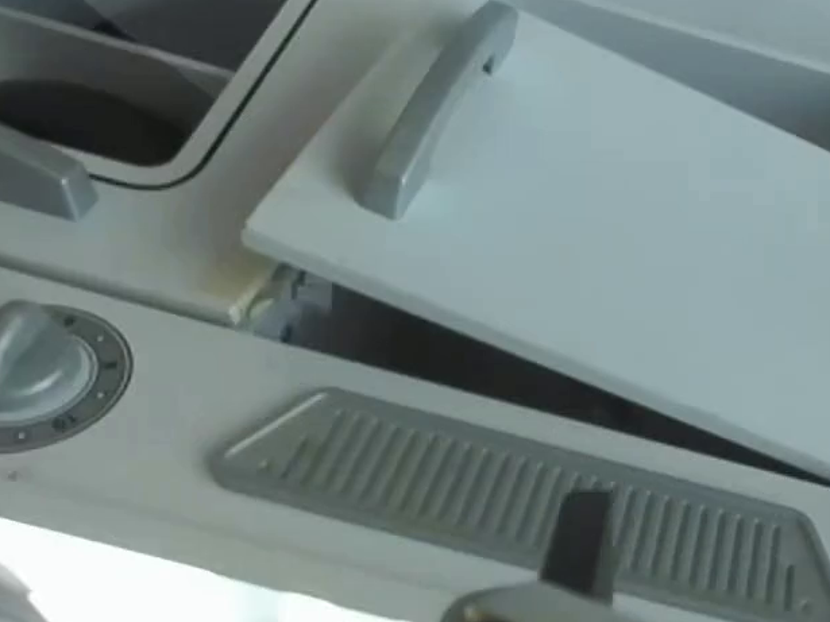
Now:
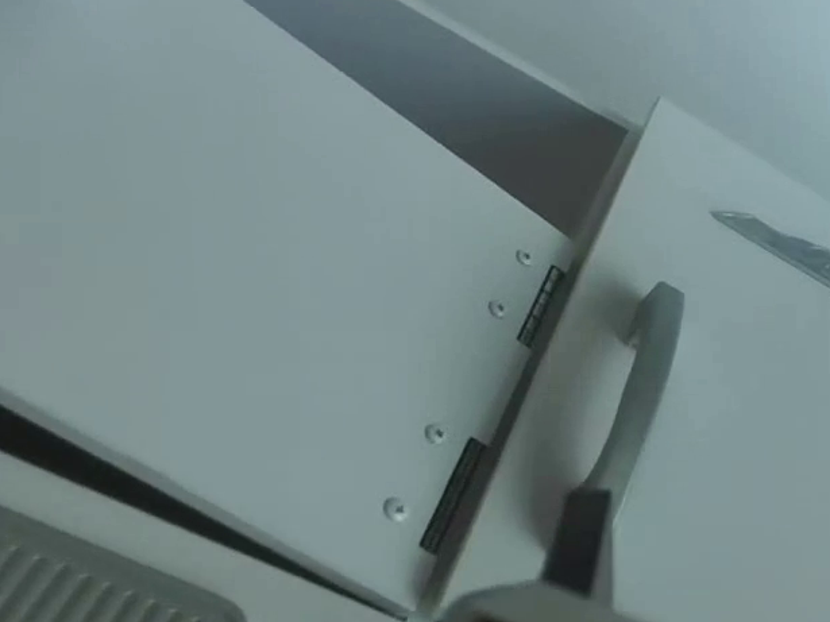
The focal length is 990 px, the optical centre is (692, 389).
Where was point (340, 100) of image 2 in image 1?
[721, 116]
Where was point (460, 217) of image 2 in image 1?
out of view
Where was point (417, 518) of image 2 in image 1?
out of view
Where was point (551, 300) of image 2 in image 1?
out of view
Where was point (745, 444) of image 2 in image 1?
out of view
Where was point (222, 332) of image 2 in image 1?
[714, 307]
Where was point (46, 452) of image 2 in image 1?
[622, 420]
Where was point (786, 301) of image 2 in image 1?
out of view
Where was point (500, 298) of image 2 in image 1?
out of view
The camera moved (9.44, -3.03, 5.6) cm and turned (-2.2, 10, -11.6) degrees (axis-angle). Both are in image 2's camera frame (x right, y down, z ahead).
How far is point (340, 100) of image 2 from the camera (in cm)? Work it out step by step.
In image 1: (721, 116)
Lens distortion: small
Corrected for the turn = (721, 116) rotated by (2.2, -10, 11.6) degrees = (607, 67)
Parallax in x = 607 - 340 = 267 px
Pixels from centre = 607 - 692 = -85 px
Depth = (focal length × move right - pixels from centre × move ahead) / parallax = (990 × 9.44 - (-85) × 5.6) / 267 = (9345.6 - (-476)) / 267 = 9821.6 / 267 = 36.8 cm
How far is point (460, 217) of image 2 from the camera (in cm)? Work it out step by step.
In image 1: out of view, so can't triangulate
Depth by eye ≈ 38.0 cm
